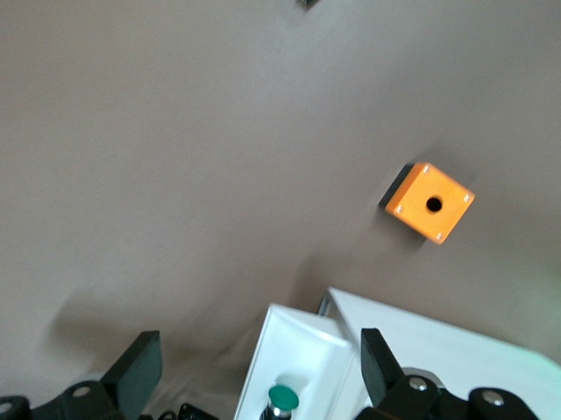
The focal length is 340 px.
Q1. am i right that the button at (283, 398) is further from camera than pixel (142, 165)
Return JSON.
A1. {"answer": false}

